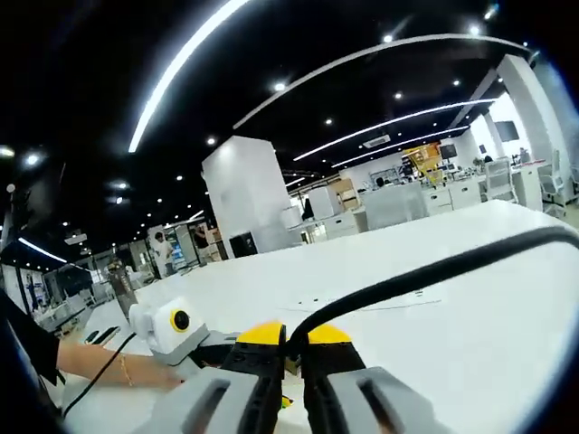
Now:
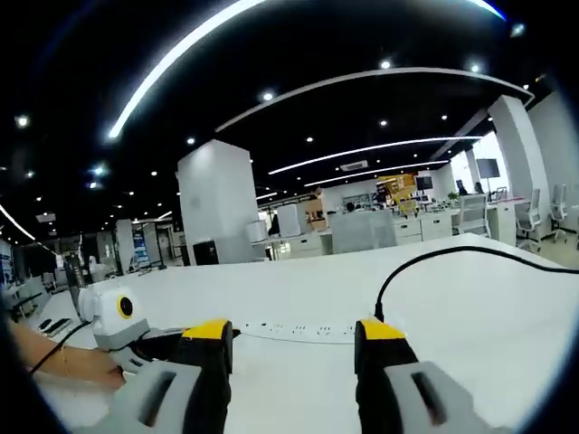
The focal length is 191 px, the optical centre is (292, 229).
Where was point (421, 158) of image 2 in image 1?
[441, 126]
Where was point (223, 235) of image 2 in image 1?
[258, 225]
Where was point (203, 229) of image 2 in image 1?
[237, 222]
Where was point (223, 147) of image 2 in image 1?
[244, 142]
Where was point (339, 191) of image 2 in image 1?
[366, 168]
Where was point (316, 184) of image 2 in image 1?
[342, 164]
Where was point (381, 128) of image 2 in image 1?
[396, 101]
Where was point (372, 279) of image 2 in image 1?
[409, 250]
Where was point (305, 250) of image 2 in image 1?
[341, 229]
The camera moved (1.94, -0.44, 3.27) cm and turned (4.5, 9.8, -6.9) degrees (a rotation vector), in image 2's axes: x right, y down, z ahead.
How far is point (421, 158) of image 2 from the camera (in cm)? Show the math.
Same point in image 1: (441, 126)
Lens distortion: too large to triangulate
Depth ≈ 485.4 cm
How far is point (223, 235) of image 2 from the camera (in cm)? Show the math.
Same point in image 1: (258, 225)
Lens distortion: small
With the camera's turn undone = (258, 225) rotated by (-4.5, -9.8, 6.9) degrees = (223, 234)
Shift in y = 234 − 235 = -1 px, too small to triangulate
Depth ≈ 269.4 cm
